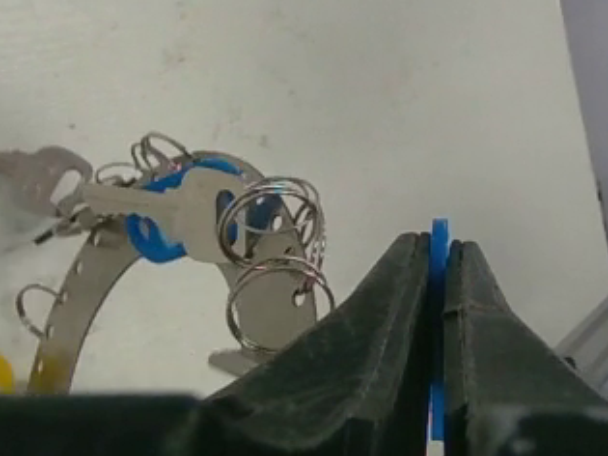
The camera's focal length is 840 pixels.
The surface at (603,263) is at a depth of 70.9 centimetres.
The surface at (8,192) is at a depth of 31.8 centimetres.
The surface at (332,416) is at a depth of 7.3 centimetres.
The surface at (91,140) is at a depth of 34.4 centimetres.
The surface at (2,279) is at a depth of 31.5 centimetres.
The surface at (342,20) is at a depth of 46.6 centimetres.
